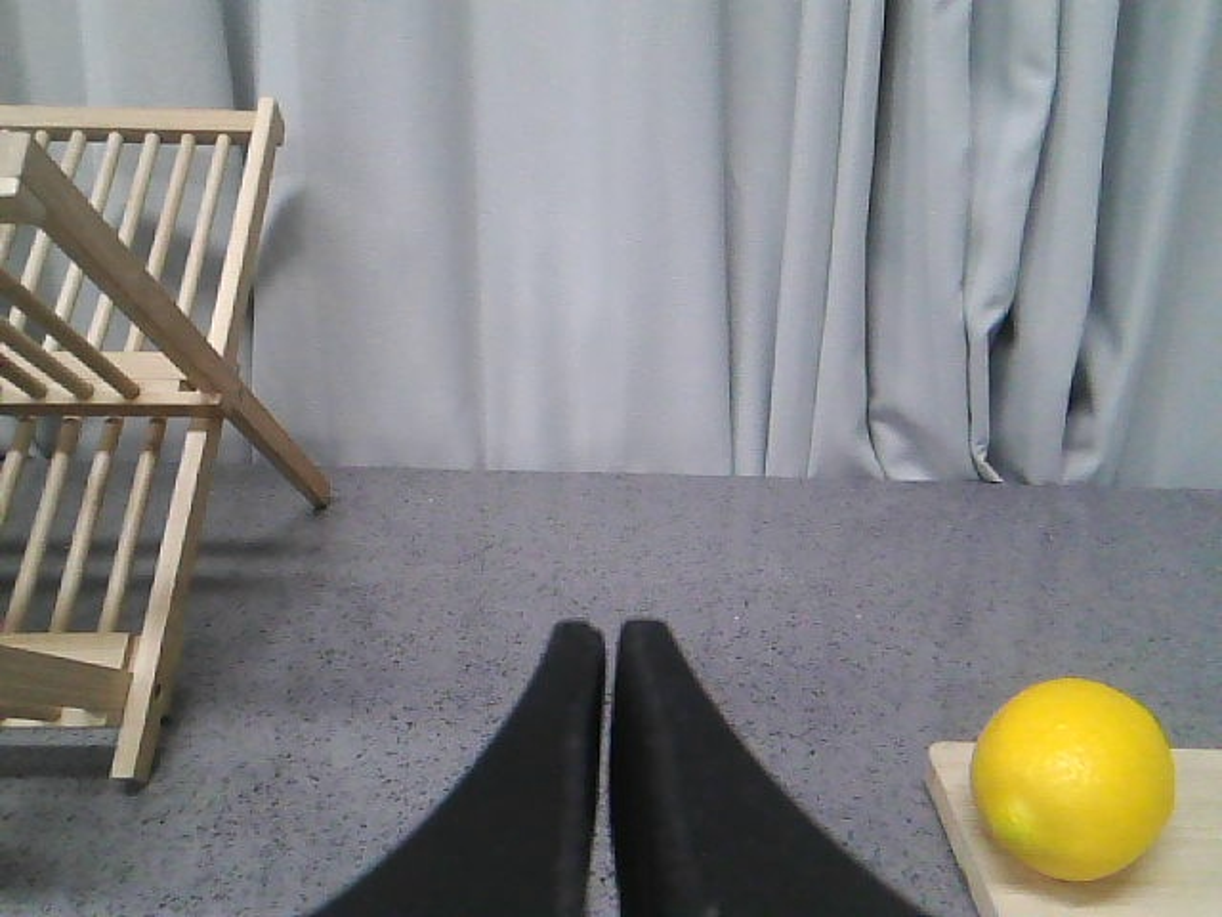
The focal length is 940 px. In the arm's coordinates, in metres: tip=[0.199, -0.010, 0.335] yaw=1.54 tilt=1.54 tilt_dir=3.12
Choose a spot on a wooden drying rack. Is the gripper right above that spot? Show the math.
Wooden drying rack: pixel (65, 339)
Spot straight below the gripper: below the picture
Gap right in the picture ≈ -0.231 m
Gap up in the picture ≈ 0.298 m
Picture right, in the arm's axes = (cos(yaw), sin(yaw)) = (cos(1.54), sin(1.54)) = (0.031, 1.000)
Picture up, in the arm's axes = (-sin(yaw), cos(yaw)) = (-1.000, 0.031)
Move = gap right × picture right + gap up × picture up = -0.231 × (0.031, 1.000) + 0.298 × (-1.000, 0.031) = (-0.305, -0.222) m
Goal = tip + move = (0.199, -0.010) + (-0.305, -0.222) = (-0.106, -0.232) m
Length of the move = √((-0.305)² + (-0.222)²) = 0.377 m
Lined up (within 0.02 m)? 0.377 ≥ 0.02, so no
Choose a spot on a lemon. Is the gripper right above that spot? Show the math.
Lemon: pixel (1072, 763)
Spot straight below the gripper: below the picture
Gap right in the picture ≈ 0.166 m
Gap up in the picture ≈ 0.167 m
Picture right, in the arm's axes = (cos(yaw), sin(yaw)) = (cos(1.54), sin(1.54)) = (0.031, 1.000)
Picture up, in the arm's axes = (-sin(yaw), cos(yaw)) = (-1.000, 0.031)
Move = gap right × picture right + gap up × picture up = 0.166 × (0.031, 1.000) + 0.167 × (-1.000, 0.031) = (-0.162, 0.171) m
Goal = tip + move = (0.199, -0.010) + (-0.162, 0.171) = (0.037, 0.161) m
Length of the move = √((-0.162)² + 0.171²) = 0.236 m
Lined up (within 0.02 m)? 0.236 ≥ 0.02, so no
